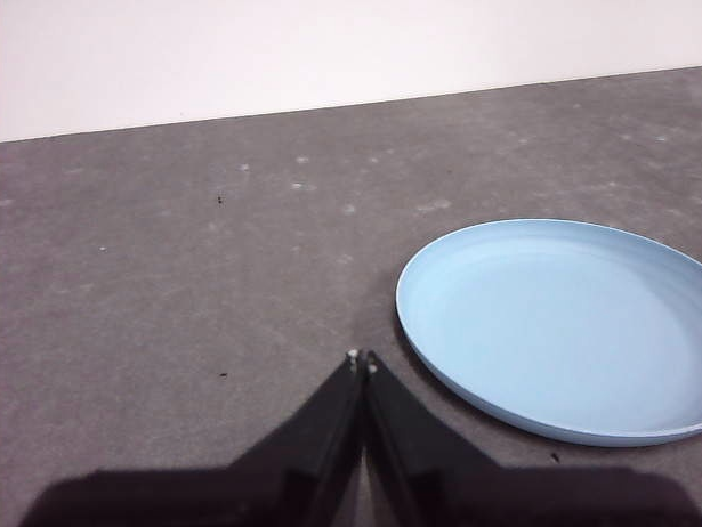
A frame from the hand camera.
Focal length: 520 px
point (136,202) compared to point (663,318), nearer	point (663,318)
depth reading for the plate @ (566,326) (m)	0.313
viewer distance to point (651,98) (m)	0.733
